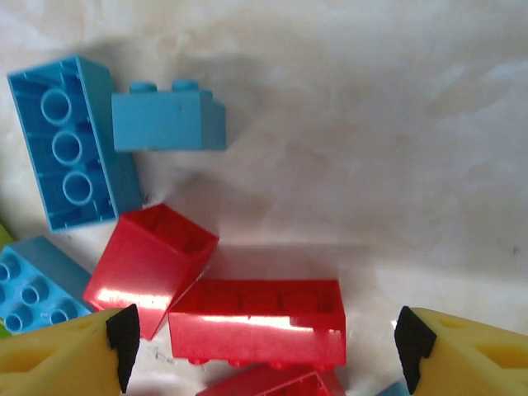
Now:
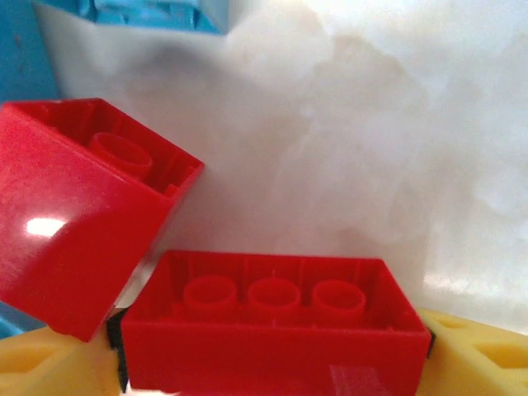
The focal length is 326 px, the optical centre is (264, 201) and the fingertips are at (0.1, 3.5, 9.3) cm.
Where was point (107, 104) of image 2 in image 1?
[166, 206]
